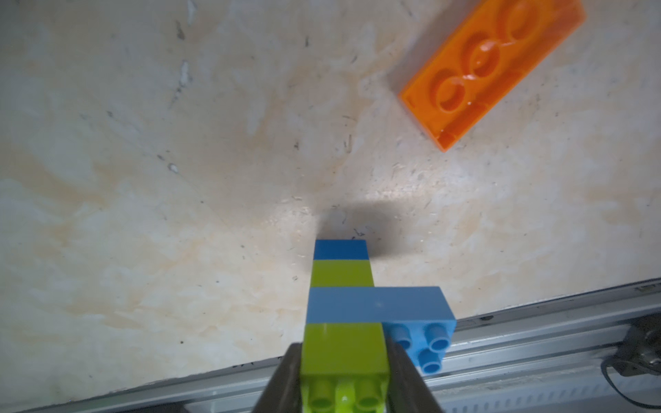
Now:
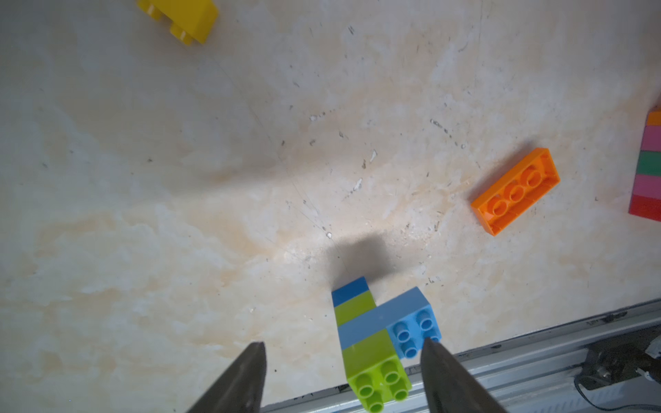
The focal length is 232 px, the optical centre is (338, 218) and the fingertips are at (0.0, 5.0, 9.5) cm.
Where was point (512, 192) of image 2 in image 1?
[475, 58]
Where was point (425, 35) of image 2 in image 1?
out of view
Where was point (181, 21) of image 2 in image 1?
out of view
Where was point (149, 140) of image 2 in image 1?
out of view
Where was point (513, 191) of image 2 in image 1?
[477, 55]
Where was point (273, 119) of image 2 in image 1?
out of view
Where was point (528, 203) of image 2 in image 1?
[513, 81]
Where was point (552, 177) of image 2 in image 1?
[566, 12]
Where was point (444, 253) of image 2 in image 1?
[372, 189]
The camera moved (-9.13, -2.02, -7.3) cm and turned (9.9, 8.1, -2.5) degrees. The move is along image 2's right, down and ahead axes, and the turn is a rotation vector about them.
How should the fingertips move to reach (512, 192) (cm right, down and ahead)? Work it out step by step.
Match in image 1: (475, 58)
Lens distortion: small
Without the rotation = (475, 58) rotated by (-9.9, -8.1, 2.5) degrees = (429, 124)
Parallax in x = 429 - 512 = -83 px
Pixels from centre = 429 - 338 = 91 px
Depth = (focal length * move right - pixels from centre * move ahead) / parallax = (232 * (-9.13) - 91 * (-7.3)) / (-83) = (-2118.16 - (-664.3)) / (-83) = -1453.86 / (-83) = 17.5 cm
Right of the camera = (x - centre x) * depth / focal length = (512 - 338) * 17.5 / 232 = 13.1 cm
Down from the camera = (y - centre y) * depth / focal length = (192 - 218) * 17.5 / 232 = -2.0 cm
Offset = (right, down, depth) - fingertips = (13.1, -2.0, 17.5) - (0.0, 5.0, 9.5) = (13.1, -7.0, 8.0) cm
Between the fingers? no
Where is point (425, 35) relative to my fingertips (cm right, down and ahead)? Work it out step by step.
Match in image 1: out of view, so can't triangulate
Depth by eye ≈ 14.4 cm
Right of the camera ≈ 5.4 cm
Down from the camera ≈ -10.7 cm
Offset = (right, down, depth) - fingertips = (5.4, -10.7, 14.4) - (0.0, 5.0, 9.5) = (5.4, -15.7, 4.9) cm
Between the fingers? no
